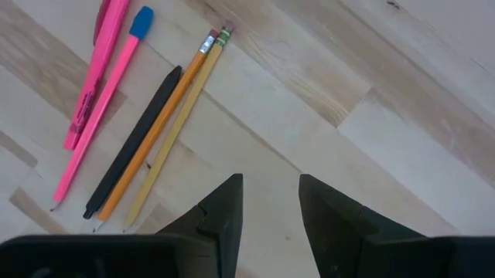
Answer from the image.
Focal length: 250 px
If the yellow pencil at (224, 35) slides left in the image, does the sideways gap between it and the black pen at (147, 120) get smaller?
yes
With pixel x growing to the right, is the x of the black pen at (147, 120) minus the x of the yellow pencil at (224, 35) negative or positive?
negative
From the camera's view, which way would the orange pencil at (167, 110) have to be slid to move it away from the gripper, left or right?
left
